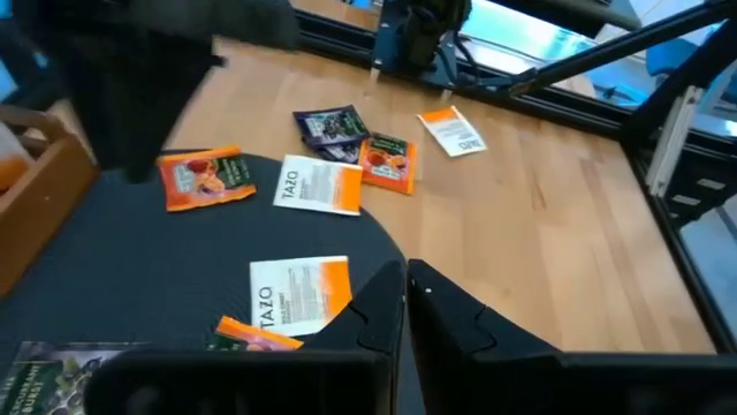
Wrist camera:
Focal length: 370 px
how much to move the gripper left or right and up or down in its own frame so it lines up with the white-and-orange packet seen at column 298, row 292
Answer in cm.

Move the gripper 7.2 cm left and 11.4 cm down.

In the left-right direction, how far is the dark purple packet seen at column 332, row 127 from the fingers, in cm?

Close to 5.7 cm left.

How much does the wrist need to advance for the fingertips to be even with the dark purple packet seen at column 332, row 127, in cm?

Around 34.0 cm forward.

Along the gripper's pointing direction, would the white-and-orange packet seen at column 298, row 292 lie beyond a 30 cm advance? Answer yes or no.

No

